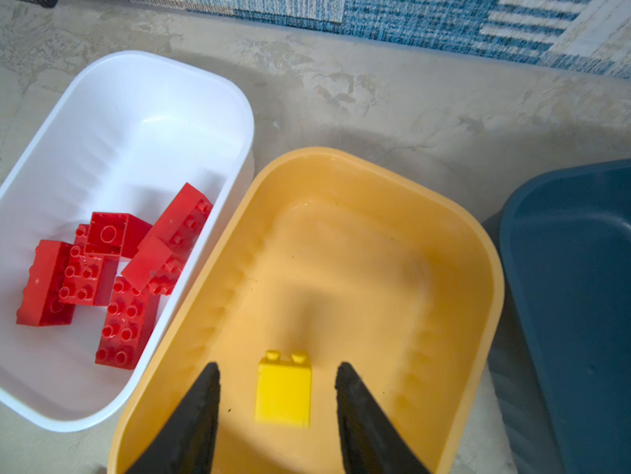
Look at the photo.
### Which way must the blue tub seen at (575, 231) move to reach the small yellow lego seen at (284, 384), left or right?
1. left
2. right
1

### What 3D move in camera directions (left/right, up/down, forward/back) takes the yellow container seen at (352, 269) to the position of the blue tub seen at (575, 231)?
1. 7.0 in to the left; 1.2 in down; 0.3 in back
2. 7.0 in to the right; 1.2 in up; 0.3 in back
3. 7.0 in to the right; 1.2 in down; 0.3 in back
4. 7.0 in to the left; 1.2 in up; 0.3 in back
2

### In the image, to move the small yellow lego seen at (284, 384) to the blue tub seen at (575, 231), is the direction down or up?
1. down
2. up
2

